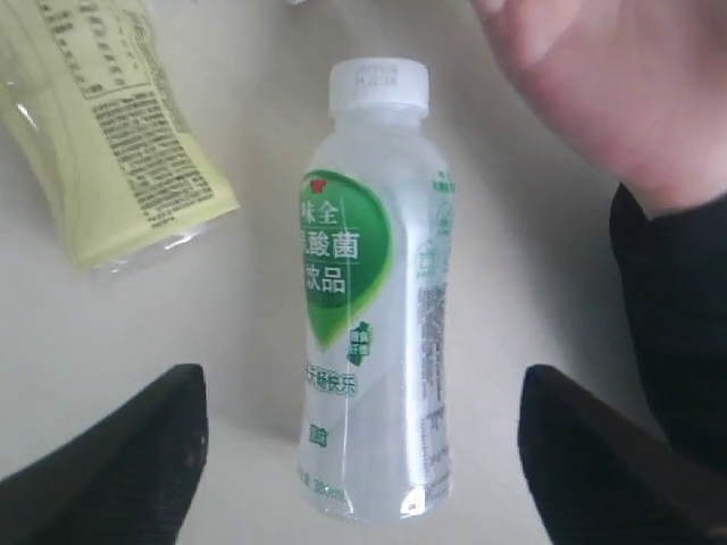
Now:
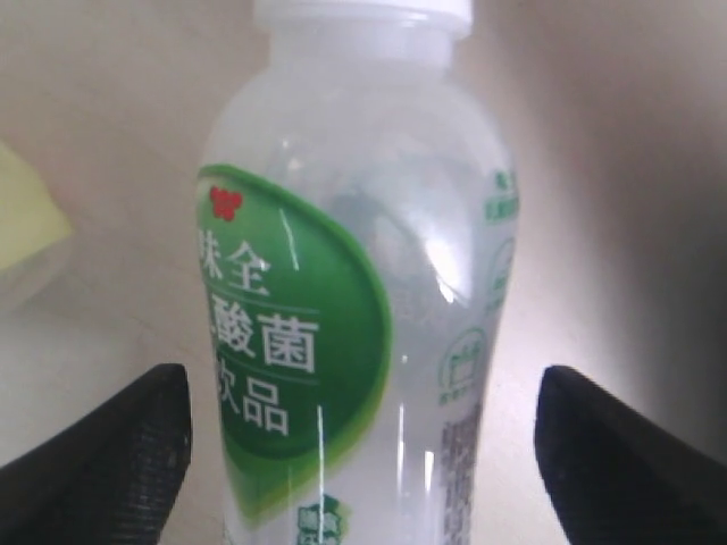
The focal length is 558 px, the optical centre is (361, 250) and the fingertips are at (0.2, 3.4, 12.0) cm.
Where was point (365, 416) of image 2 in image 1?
[381, 278]
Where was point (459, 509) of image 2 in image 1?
[430, 341]
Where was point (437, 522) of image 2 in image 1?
[418, 343]
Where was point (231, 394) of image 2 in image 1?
[316, 281]
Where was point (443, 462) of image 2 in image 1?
[418, 310]
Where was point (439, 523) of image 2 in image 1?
[419, 344]
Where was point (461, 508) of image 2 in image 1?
[431, 342]
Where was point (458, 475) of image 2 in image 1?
[428, 320]
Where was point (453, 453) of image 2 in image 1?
[424, 307]
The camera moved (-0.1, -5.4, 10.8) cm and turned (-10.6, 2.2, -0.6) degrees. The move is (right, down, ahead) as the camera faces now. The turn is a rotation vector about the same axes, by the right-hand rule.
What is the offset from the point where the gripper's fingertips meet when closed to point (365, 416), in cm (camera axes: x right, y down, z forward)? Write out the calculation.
In image 1: (381, 278)
Lens distortion: small
Without the rotation = (381, 278) rotated by (10.6, -2.2, 0.6) degrees = (360, 174)
Shift in y = 174 − 416 = -242 px
Pixels from centre = 174 − 250 = -76 px
Depth = (focal length × move down − pixels from centre × move ahead) ÷ shift = (558 × (-5.4) − (-76) × 10.8) ÷ (-242) = (-3013.2 − (-820.8)) ÷ (-242) = -2192.4 ÷ (-242) = 9.1 cm
Right of the camera = (x − centre x) × depth ÷ focal length = (365 − 361) × 9.1 ÷ 558 = 0.1 cm
Down from the camera = (y − centre y) × depth ÷ focal length = (416 − 250) × 9.1 ÷ 558 = 2.7 cm
From the fingertips = (right, down, depth) − fingertips = (0.1, 2.7, 9.1) − (0.2, 3.4, 12.0) = (-0.1, -0.7, -2.9) cm
Between the fingers? maybe
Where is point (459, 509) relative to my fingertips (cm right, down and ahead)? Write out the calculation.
In image 1: (430, 341)
Lens distortion: small
Without the rotation = (430, 341) rotated by (10.6, -2.2, 0.6) degrees = (407, 237)
Shift in y = 237 − 509 = -272 px
Pixels from centre = 237 − 250 = -13 px
Depth = (focal length × move down − pixels from centre × move ahead) ÷ shift = (558 × (-5.4) − (-13) × 10.8) ÷ (-272) = (-3013.2 − (-140.4)) ÷ (-272) = -2872.8 ÷ (-272) = 10.6 cm
Right of the camera = (x − centre x) × depth ÷ focal length = (459 − 361) × 10.6 ÷ 558 = 1.9 cm
Down from the camera = (y − centre y) × depth ÷ focal length = (509 − 250) × 10.6 ÷ 558 = 4.9 cm
From the fingertips = (right, down, depth) − fingertips = (1.9, 4.9, 10.6) − (0.2, 3.4, 12.0) = (1.7, 1.5, -1.4) cm
Between the fingers? yes
